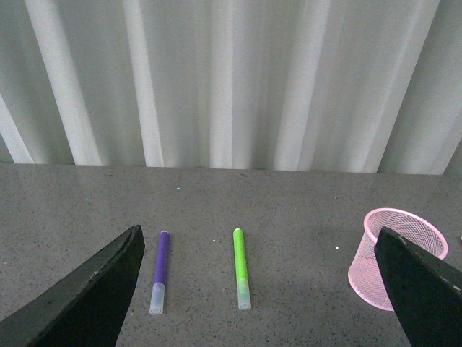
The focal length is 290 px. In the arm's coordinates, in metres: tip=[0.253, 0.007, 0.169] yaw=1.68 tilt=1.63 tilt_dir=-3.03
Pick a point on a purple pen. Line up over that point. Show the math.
Purple pen: pixel (159, 270)
Spot straight below the gripper: below the image
Error right in the image ≈ -0.099 m
Error up in the image ≈ 0.216 m
Image right, in the arm's axes = (cos(yaw), sin(yaw)) = (cos(1.68), sin(1.68)) = (-0.109, 0.994)
Image up, in the arm's axes = (-sin(yaw), cos(yaw)) = (-0.994, -0.109)
Move = error right * image right + error up * image up = -0.099 * (-0.109, 0.994) + 0.216 * (-0.994, -0.109) = (-0.204, -0.122) m
Goal = tip + move = (0.253, 0.007) + (-0.204, -0.122) = (0.049, -0.115) m
Length of the move = sqrt((-0.204)^2 + (-0.122)^2) = 0.238 m
Lined up to begin with (within 0.02 m)? 0.238 >= 0.02, so no
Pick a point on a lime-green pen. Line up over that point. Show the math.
Lime-green pen: pixel (241, 267)
Spot straight below the gripper: below the image
Error right in the image ≈ 0.013 m
Error up in the image ≈ 0.222 m
Image right, in the arm's axes = (cos(yaw), sin(yaw)) = (cos(1.68), sin(1.68)) = (-0.109, 0.994)
Image up, in the arm's axes = (-sin(yaw), cos(yaw)) = (-0.994, -0.109)
Move = error right * image right + error up * image up = 0.013 * (-0.109, 0.994) + 0.222 * (-0.994, -0.109) = (-0.222, -0.011) m
Goal = tip + move = (0.253, 0.007) + (-0.222, -0.011) = (0.031, -0.004) m
Length of the move = sqrt((-0.222)^2 + (-0.011)^2) = 0.222 m
Lined up to begin with (within 0.02 m)? 0.222 >= 0.02, so no
